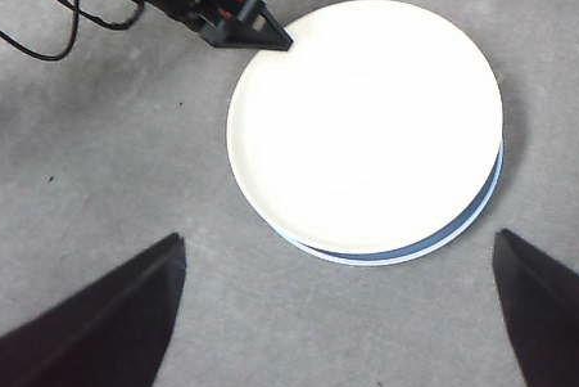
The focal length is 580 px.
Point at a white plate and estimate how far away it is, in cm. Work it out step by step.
Position in the image: (363, 133)
Edge pixels: (227, 127), (501, 127)
Apparent size = 501 - 227 = 274 px
Physical size ≈ 20.3 cm
Depth = focal length · physical size / apparent size = 580 · 20.3 / 274 = 43.0 cm
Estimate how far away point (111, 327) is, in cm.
8.9
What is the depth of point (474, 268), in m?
0.408
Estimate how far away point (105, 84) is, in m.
0.532
